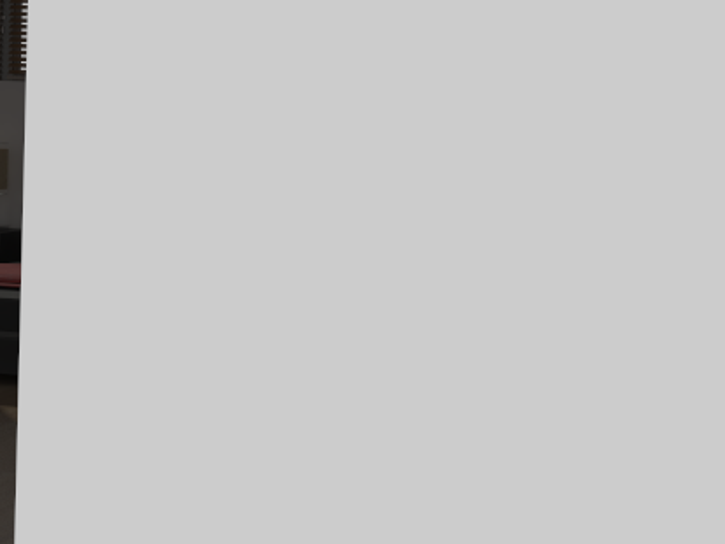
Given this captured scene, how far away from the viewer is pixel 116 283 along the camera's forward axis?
146cm

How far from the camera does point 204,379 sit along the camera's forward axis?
57.1 inches

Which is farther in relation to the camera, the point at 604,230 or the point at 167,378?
the point at 167,378

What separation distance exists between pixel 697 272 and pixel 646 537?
0.78 ft

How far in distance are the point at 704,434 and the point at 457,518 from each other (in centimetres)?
23

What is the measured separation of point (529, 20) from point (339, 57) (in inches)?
6.8

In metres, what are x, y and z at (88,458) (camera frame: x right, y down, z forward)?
(-0.26, 0.18, 1.48)

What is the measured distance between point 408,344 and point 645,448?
8.9 inches

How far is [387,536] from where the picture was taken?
1428 millimetres

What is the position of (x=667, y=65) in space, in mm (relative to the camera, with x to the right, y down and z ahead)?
(261, -177, 1350)

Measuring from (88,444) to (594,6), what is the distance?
0.62m

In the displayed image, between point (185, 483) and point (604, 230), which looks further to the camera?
point (185, 483)

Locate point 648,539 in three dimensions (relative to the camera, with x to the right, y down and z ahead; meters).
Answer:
(0.25, 0.23, 1.38)

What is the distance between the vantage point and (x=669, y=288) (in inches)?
53.7

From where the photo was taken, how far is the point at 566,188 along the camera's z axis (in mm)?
1374

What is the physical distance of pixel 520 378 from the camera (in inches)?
54.8

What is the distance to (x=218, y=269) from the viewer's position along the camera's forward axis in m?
1.44

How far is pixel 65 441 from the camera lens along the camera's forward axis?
58.4 inches

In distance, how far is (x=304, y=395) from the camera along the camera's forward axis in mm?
1432

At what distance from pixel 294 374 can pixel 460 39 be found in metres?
0.34
